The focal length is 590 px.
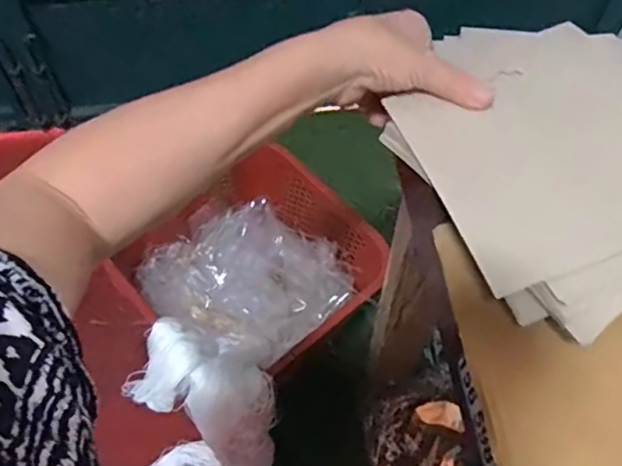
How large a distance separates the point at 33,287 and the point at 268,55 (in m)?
0.210

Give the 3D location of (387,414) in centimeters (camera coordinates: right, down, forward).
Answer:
(15.3, 36.2, 116.7)

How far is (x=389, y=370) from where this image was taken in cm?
118.2

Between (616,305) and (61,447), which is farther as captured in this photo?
(616,305)

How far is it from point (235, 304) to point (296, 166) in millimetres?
294

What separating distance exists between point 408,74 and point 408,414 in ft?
2.943

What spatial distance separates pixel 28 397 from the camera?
22.6cm

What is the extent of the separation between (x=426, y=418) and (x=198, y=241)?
570mm

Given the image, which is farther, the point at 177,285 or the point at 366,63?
the point at 177,285

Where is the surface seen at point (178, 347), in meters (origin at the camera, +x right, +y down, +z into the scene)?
(-0.198, 0.173, 0.882)

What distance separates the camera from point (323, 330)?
0.937 m

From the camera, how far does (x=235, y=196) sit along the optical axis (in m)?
1.186

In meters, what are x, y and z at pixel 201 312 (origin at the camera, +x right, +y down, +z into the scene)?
(-0.202, 0.146, 1.082)

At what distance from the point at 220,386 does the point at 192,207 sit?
42.4 centimetres

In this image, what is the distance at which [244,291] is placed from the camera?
1.097 meters

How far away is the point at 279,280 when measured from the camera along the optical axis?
3.624 feet

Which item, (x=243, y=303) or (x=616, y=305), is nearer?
(x=616, y=305)

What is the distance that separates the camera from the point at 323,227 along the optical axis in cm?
112.6

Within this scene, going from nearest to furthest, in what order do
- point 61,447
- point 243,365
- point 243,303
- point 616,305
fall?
point 61,447 < point 616,305 < point 243,365 < point 243,303

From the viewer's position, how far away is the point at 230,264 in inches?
43.82

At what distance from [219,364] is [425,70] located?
60.2 cm

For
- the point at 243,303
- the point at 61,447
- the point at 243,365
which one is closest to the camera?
the point at 61,447

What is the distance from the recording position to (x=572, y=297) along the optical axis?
0.365 m
